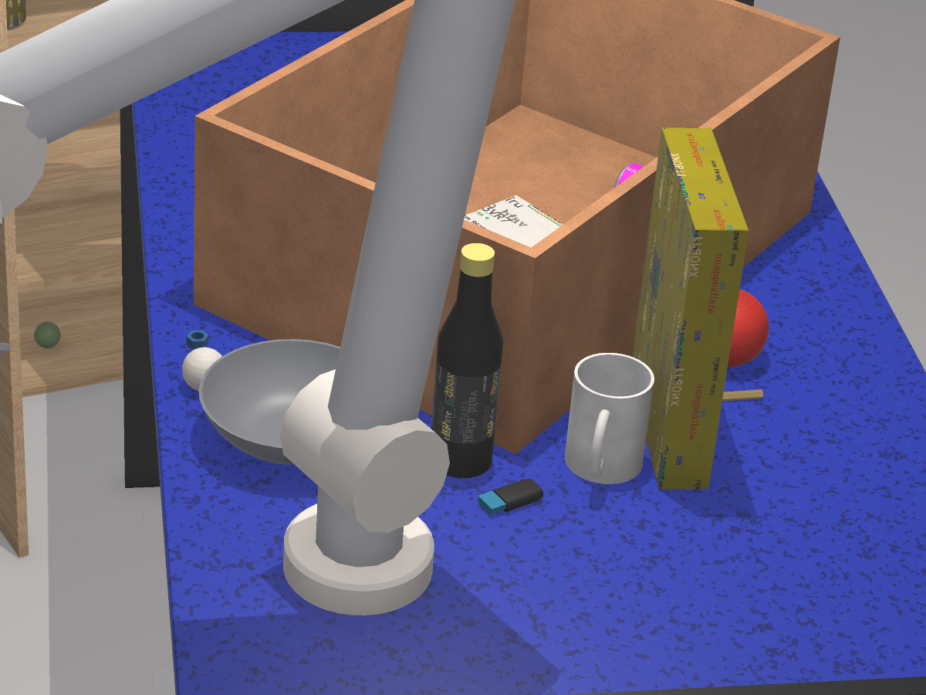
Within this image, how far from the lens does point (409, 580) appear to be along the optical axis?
81.87 inches

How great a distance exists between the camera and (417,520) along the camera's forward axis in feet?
7.034

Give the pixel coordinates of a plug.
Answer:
(511, 496)

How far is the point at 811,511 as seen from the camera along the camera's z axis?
7.390ft

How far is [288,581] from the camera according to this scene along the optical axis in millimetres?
2107

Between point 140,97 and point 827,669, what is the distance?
0.766m

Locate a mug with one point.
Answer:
(609, 418)

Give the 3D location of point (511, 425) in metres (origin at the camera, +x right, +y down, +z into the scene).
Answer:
(0.046, 0.074, 2.283)

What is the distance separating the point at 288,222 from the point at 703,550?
516 millimetres

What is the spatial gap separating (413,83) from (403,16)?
0.718 meters

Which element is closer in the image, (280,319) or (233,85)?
(280,319)

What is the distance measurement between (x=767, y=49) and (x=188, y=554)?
92.2cm

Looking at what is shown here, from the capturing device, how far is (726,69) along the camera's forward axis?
2685mm

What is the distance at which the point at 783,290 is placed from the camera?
257.5 cm

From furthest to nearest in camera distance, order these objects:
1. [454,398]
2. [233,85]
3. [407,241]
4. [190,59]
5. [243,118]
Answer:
[233,85] > [243,118] > [454,398] > [407,241] > [190,59]

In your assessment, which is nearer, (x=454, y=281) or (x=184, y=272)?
(x=454, y=281)

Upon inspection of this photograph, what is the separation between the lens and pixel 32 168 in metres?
1.819

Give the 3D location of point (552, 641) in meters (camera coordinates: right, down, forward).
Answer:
(0.078, 0.253, 2.073)

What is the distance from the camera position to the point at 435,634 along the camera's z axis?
2.070 metres
